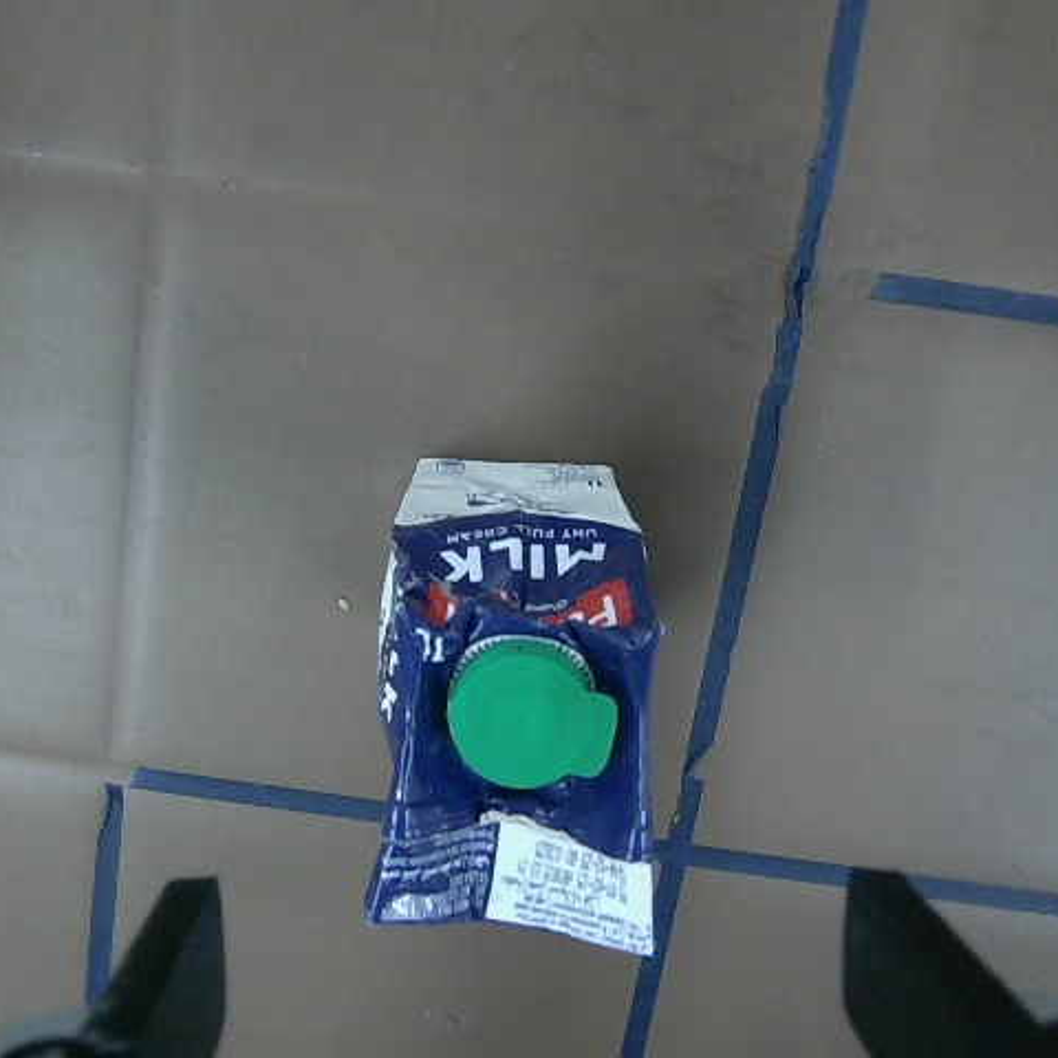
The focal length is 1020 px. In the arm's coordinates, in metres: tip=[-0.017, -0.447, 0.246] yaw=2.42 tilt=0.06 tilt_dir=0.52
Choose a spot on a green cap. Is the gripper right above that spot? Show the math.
Green cap: at (527, 717)
Going straight down, the gripper lands at: (516, 761)
Gap right in the picture ≈ 0.002 m
Gap up in the picture ≈ 0.010 m
Picture right, in the arm's axes = (cos(yaw), sin(yaw)) = (cos(2.42), sin(2.42)) = (-0.751, 0.661)
Picture up, in the arm's axes = (-sin(yaw), cos(yaw)) = (-0.661, -0.751)
Move = gap right × picture right + gap up × picture up = 0.002 × (-0.751, 0.661) + 0.010 × (-0.661, -0.751) = (-0.008, -0.006) m
Target = tip + move = (-0.017, -0.447) + (-0.008, -0.006) = (-0.025, -0.453) m
Length of the move = √((-0.008)² + (-0.006)²) = 0.010 m
Lined up (within 0.02 m)? 0.010 < 0.02, so yes
